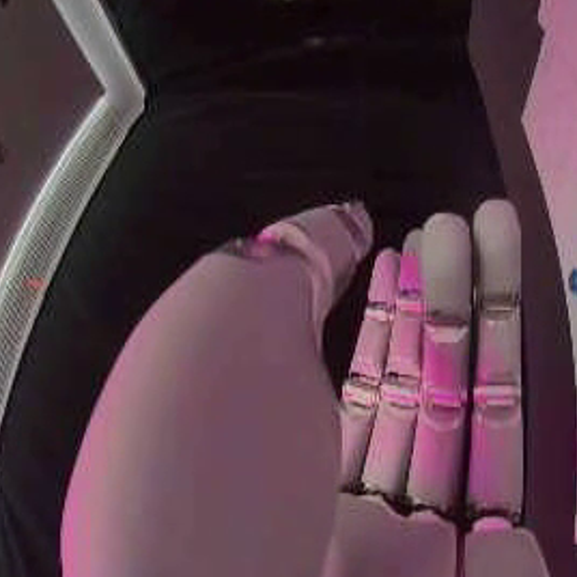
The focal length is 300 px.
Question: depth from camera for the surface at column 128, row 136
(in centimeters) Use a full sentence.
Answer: The z-distance from the camera to the surface at column 128, row 136 is 137.4 cm.

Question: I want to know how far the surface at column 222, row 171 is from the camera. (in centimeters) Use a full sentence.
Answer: In camera coordinates, the surface at column 222, row 171 has a depth of 99.1 cm.

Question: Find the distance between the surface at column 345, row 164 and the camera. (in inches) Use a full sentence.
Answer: From the lens, the surface at column 345, row 164 is about 32.7 in away.

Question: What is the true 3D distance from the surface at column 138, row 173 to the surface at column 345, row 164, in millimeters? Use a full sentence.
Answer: The segment joining the surface at column 138, row 173 and the surface at column 345, row 164 has a length of 928 mm.

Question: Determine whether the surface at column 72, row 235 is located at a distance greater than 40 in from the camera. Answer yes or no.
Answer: yes

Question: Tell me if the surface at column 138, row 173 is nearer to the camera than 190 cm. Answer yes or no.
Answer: yes

